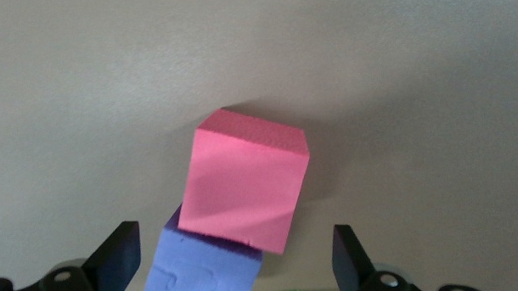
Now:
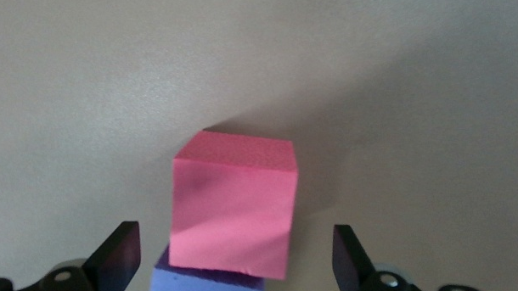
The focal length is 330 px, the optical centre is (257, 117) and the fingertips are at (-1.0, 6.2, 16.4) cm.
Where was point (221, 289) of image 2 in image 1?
[222, 256]
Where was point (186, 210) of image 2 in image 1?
[201, 178]
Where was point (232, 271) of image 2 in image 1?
[235, 240]
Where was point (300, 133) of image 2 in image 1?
[312, 124]
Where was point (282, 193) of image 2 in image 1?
[293, 174]
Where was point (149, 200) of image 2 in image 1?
[162, 168]
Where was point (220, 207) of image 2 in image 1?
[233, 179]
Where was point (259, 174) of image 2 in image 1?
[274, 153]
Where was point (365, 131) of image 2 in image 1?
[373, 130]
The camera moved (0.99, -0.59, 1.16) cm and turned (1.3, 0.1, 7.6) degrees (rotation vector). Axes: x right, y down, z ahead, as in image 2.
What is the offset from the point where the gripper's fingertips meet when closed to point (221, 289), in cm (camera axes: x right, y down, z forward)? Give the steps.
Same point in image 1: (222, 256)
Lens distortion: small
Without the rotation = (222, 256) rotated by (-1.3, -0.1, -7.6) degrees = (240, 268)
Disparity in y = 268 - 289 = -21 px
Pixels from centre = 268 - 117 = 151 px
Depth = (focal length * move down - pixels from centre * move ahead) / disparity = (330 * (-0.59) - 151 * 1.16) / (-21) = (-194.7 - 175.16) / (-21) = -369.86 / (-21) = 17.6 cm
Right of the camera = (x - centre x) * depth / focal length = (221 - 257) * 17.6 / 330 = -1.9 cm
Down from the camera = (y - centre y) * depth / focal length = (289 - 117) * 17.6 / 330 = 9.2 cm
From the fingertips = (right, down, depth) - fingertips = (-1.9, 9.2, 17.6) - (-1.0, 6.2, 16.4) = (-0.9, 3.0, 1.2) cm
Between the fingers? no
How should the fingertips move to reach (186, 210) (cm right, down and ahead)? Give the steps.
Same point in image 1: (201, 178)
Lens distortion: small
Without the rotation = (201, 178) rotated by (-1.3, -0.1, -7.6) degrees = (209, 193)
Disparity in x = 209 - 186 = 23 px
Pixels from centre = 209 - 257 = -48 px
Depth = (focal length * move right - pixels from centre * move ahead) / disparity = (330 * 0.99 - (-48) * 1.16) / 23 = (326.7 - (-55.68)) / 23 = 382.38 / 23 = 16.6 cm
Right of the camera = (x - centre x) * depth / focal length = (186 - 257) * 16.6 / 330 = -3.6 cm
Down from the camera = (y - centre y) * depth / focal length = (210 - 117) * 16.6 / 330 = 4.7 cm
From the fingertips = (right, down, depth) - fingertips = (-3.6, 4.7, 16.6) - (-1.0, 6.2, 16.4) = (-2.6, -1.5, 0.2) cm
Between the fingers? maybe
